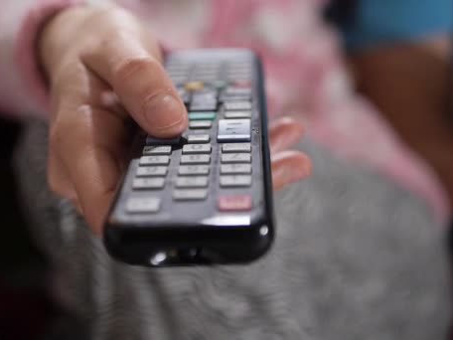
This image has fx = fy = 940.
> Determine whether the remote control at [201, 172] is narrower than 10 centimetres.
yep
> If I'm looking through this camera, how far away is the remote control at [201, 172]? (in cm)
33.4 centimetres
